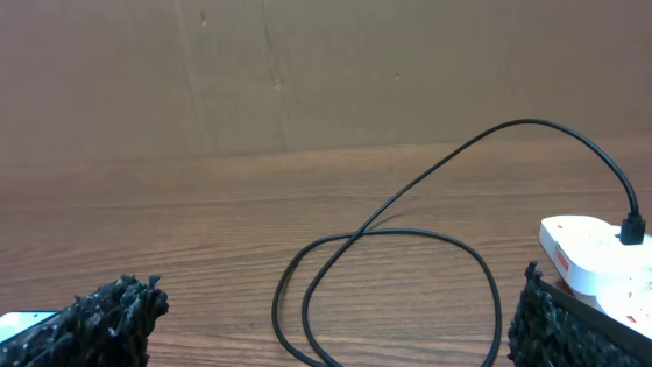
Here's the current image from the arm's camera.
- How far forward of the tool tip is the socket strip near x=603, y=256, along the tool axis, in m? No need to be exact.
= 0.15
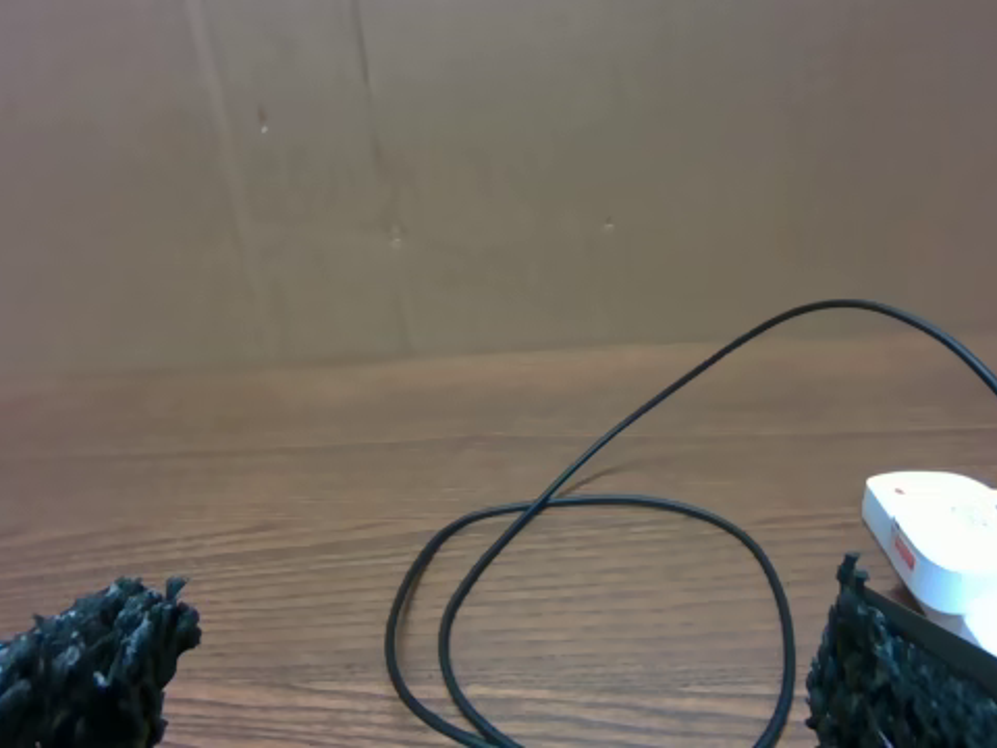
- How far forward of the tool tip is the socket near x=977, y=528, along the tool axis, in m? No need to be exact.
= 0.16
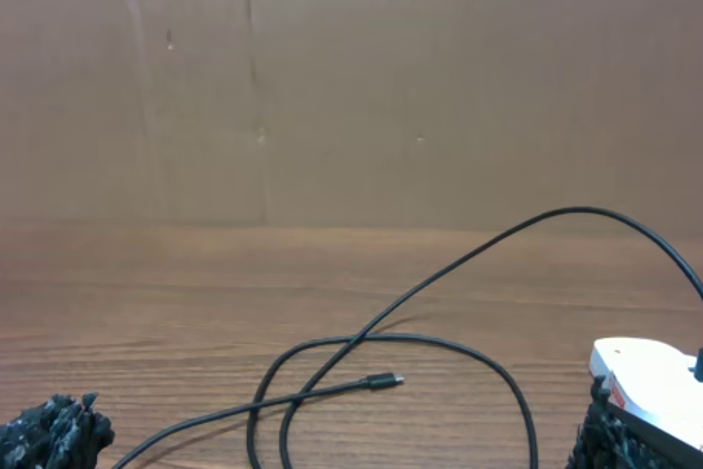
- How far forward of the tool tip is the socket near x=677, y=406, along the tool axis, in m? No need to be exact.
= 0.14
